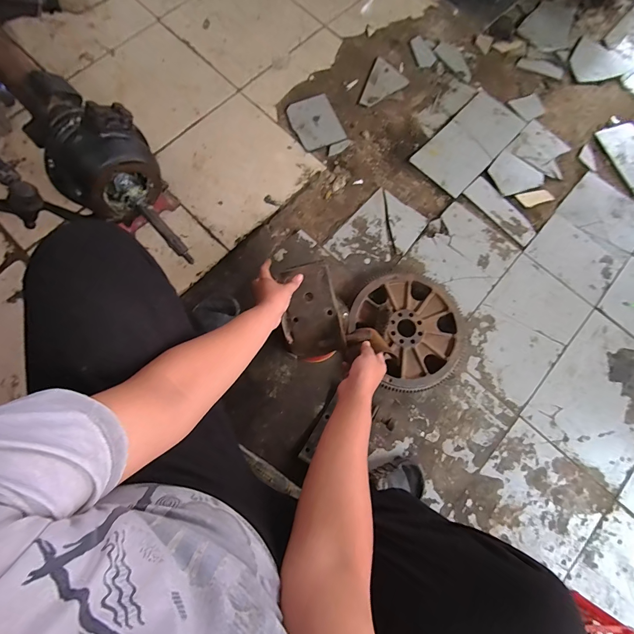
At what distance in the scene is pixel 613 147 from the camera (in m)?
1.042

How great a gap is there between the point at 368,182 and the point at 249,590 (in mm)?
977

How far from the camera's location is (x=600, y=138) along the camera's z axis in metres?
1.053

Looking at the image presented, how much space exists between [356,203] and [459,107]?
18.16 inches

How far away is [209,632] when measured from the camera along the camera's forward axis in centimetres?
26.1

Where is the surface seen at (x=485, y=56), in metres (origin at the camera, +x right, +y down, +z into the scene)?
(0.538, -0.831, 1.090)

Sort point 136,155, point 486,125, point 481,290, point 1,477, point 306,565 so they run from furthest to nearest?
1. point 486,125
2. point 481,290
3. point 136,155
4. point 306,565
5. point 1,477

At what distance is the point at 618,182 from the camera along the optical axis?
1030 millimetres

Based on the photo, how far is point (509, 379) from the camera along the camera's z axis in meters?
0.890

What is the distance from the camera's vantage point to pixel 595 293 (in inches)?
37.27

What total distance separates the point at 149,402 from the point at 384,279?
2.208 feet

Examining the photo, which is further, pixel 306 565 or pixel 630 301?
pixel 630 301

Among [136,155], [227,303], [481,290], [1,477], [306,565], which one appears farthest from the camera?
[481,290]

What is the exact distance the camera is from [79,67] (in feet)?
3.232

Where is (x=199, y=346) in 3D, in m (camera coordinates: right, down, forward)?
(-0.165, 0.041, 0.477)

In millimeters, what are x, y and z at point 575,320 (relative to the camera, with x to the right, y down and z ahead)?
(703, 9, 928)

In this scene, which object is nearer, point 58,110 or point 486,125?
point 58,110

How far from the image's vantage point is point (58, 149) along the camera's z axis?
593 millimetres

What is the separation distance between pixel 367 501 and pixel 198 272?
2.349ft

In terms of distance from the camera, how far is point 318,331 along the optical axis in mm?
747

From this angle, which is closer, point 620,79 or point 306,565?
point 306,565

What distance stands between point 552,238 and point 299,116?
82.3 centimetres

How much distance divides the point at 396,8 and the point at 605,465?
1.441 metres
